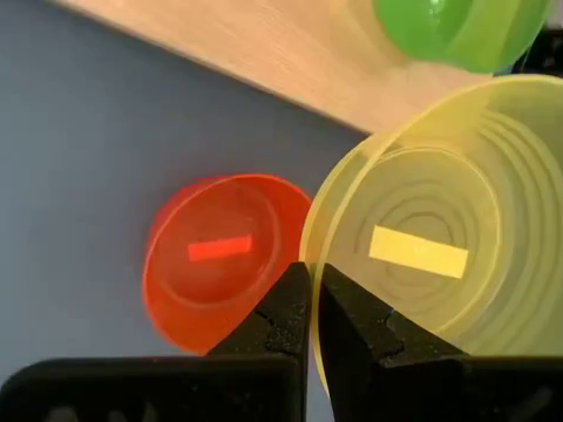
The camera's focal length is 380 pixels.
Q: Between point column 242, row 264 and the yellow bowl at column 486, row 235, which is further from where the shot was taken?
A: Point column 242, row 264
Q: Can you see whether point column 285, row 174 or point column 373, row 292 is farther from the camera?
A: Point column 285, row 174
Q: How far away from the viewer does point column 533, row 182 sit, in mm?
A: 141 mm
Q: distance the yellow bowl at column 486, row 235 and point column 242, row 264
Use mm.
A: 163 mm
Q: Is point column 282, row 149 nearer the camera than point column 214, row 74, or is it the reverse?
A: Point column 214, row 74
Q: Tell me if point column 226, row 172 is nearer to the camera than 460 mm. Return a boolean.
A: True
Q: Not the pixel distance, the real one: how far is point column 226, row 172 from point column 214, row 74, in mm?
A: 60 mm
